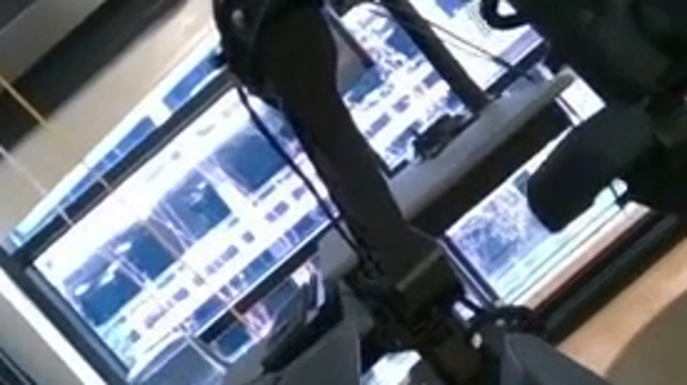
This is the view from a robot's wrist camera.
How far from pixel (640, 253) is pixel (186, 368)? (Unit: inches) 124.7 inches
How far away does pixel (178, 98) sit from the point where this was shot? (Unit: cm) About 371.5 centimetres.
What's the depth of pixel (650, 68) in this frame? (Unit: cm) Close to 38.9 centimetres.
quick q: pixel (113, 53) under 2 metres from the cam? No.
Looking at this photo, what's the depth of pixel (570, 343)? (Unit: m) About 0.748 metres from the camera.
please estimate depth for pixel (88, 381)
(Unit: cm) Close to 357.6 centimetres.
